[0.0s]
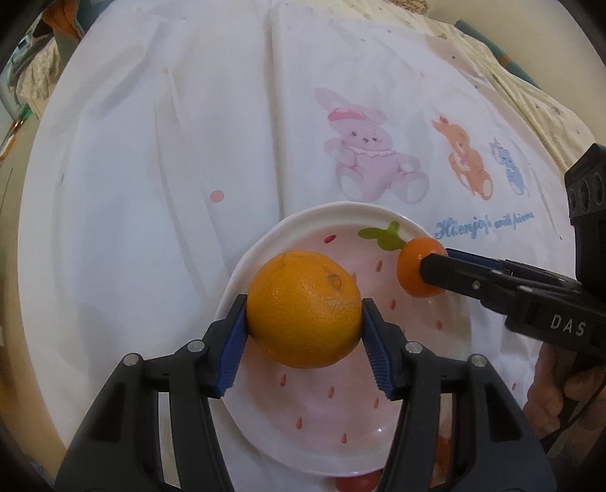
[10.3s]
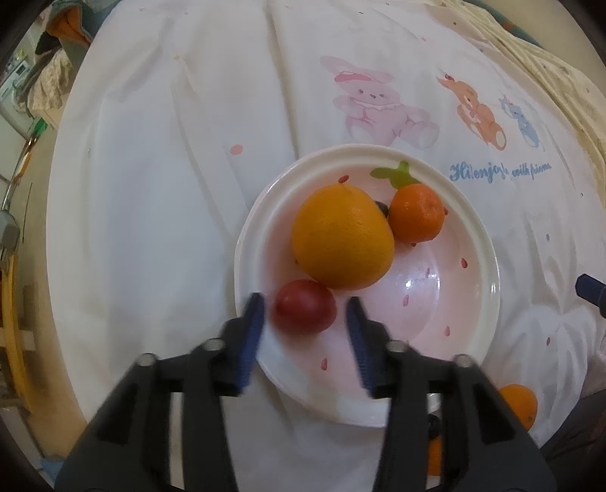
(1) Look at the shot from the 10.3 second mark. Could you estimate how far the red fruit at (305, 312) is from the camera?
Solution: 12.0 centimetres
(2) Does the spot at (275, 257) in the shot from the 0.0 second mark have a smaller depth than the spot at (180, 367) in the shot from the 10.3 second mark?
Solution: no
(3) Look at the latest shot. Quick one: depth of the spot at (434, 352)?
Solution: 14.0 centimetres
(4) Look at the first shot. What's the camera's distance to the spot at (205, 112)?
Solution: 17.6 centimetres
